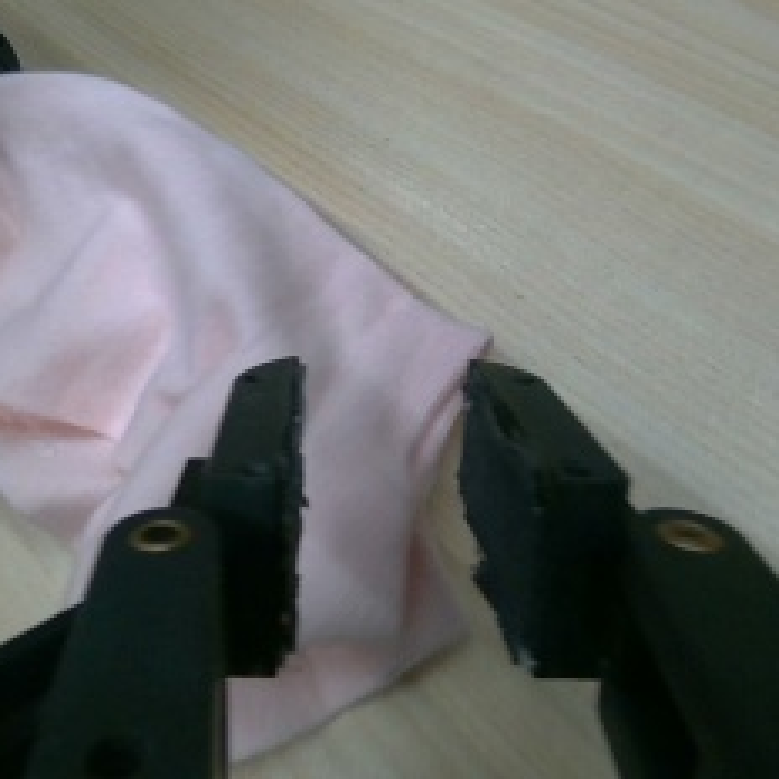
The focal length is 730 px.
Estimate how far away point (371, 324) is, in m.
0.156
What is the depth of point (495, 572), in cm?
8.4
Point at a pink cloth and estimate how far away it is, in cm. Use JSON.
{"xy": [82, 277], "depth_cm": 16.9}
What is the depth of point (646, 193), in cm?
15.7
